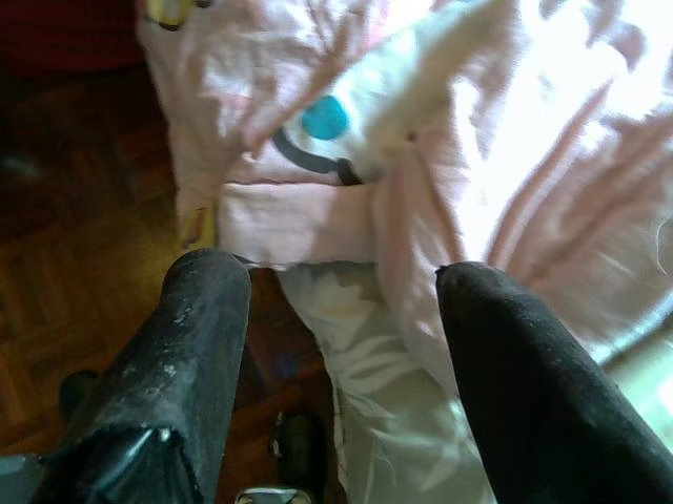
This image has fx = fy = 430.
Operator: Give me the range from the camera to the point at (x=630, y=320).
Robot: 18.2 centimetres
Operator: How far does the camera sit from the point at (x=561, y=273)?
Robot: 19.1 centimetres
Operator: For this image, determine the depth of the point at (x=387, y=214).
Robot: 21.2 centimetres
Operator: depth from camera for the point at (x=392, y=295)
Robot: 22.3 centimetres
